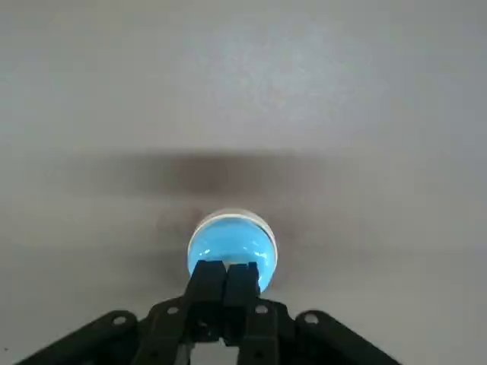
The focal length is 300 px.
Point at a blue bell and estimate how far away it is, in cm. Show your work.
Position in the image: (233, 242)
Edges: (191, 236), (277, 257)
Size in the image = √((277 − 191)² + (257 − 236)²) = 89 px
Actual size ≈ 5.9 cm
Distance from the camera = focal length × actual size ÷ size in the image = 300 × 5.9 ÷ 89 = 19.9 cm
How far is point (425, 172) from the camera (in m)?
0.20
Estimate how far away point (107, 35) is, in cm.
18.4
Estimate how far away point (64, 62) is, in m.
0.19
